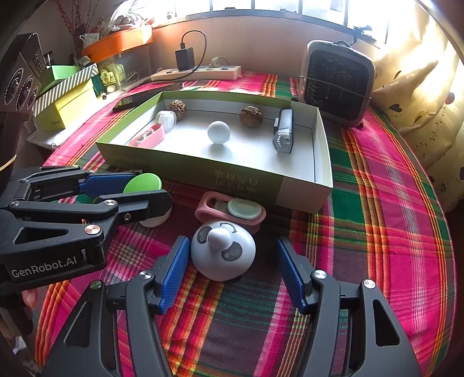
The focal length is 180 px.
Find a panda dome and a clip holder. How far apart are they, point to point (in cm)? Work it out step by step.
Panda dome: at (223, 249), depth: about 9.8 cm
Clip holder: at (230, 210), depth: about 11.8 cm
Gap across the image: about 2.1 cm
Depth gap = 11.8 - 9.8 = 2.0 cm
Distance = sqrt(gap across the image^2 + depth gap^2) = sqrt(2.1^2 + 2.0^2) = 2.9 cm
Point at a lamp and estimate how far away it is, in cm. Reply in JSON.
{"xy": [283, 135], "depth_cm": 16.9}
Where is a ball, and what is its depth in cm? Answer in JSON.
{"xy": [219, 132], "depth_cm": 18.3}
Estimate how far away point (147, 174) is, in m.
0.129
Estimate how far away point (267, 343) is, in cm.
8.1
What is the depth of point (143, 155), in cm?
14.6
